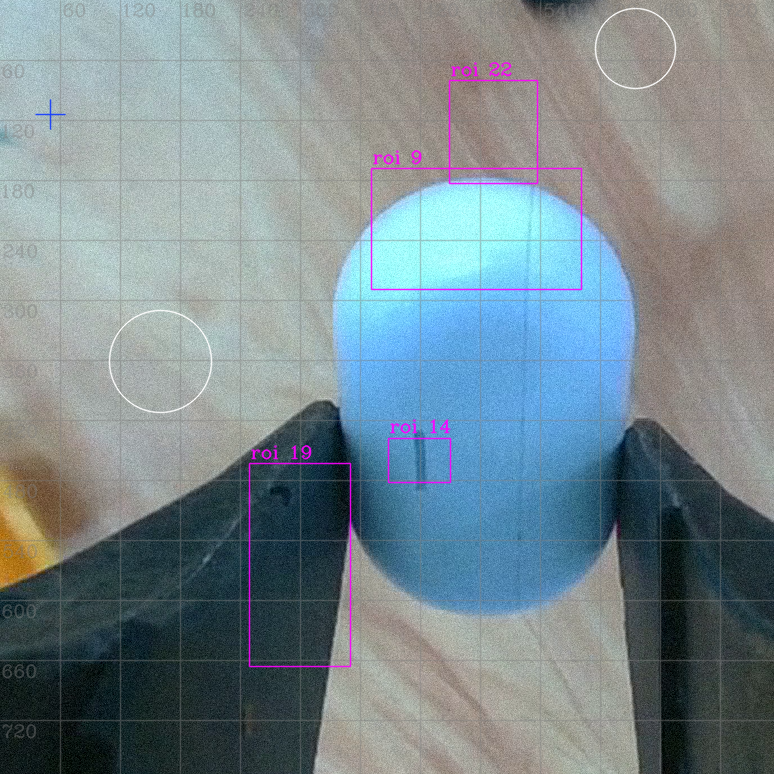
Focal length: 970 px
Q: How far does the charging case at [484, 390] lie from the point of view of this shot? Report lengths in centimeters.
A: about 12.1 cm
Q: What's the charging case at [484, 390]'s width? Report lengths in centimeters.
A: about 3.9 cm
